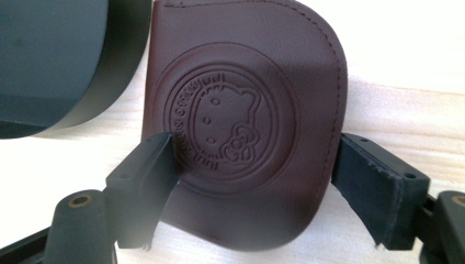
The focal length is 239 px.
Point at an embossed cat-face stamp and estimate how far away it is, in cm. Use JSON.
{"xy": [228, 125], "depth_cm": 9.5}
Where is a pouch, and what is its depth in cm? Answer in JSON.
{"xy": [241, 66], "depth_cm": 8.9}
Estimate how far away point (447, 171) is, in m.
0.11
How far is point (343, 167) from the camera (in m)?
0.08
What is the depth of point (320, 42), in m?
0.08
